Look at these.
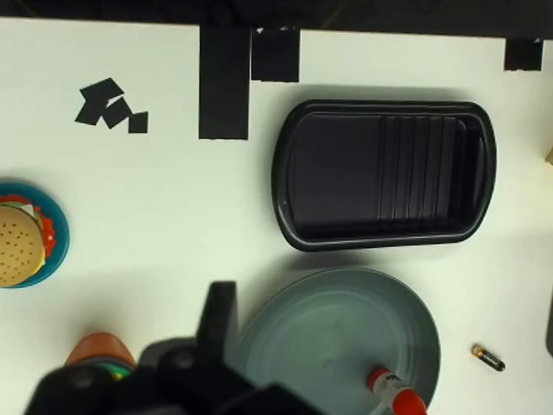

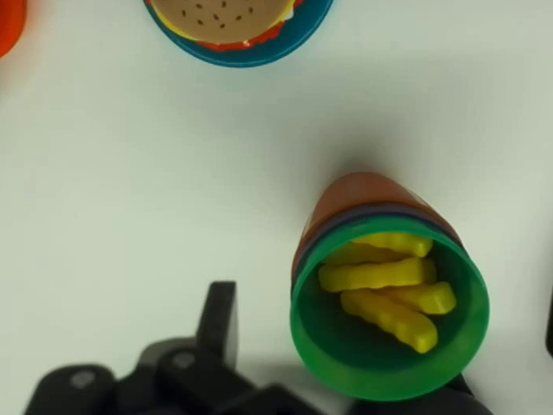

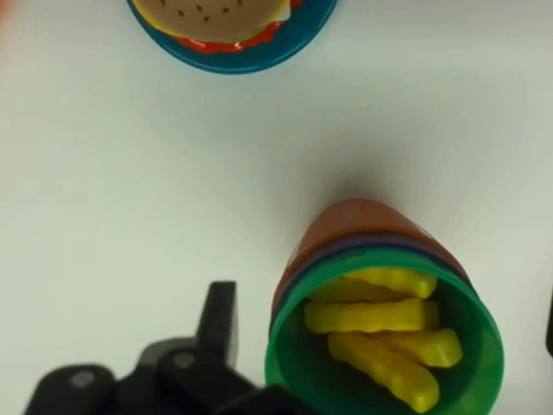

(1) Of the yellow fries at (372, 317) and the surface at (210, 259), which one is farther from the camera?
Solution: surface at (210, 259)
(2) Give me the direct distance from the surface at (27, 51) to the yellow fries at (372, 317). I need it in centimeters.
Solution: 20.4
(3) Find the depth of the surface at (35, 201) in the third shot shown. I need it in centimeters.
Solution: 30.7
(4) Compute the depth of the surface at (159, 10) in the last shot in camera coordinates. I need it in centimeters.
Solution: 21.3
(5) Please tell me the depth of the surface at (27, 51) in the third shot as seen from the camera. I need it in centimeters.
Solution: 28.1
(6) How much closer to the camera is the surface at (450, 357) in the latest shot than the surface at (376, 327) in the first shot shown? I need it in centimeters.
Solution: 43.9
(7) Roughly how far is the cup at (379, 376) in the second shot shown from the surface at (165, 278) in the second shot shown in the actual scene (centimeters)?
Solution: 16.5
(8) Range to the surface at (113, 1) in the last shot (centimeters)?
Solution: 27.0
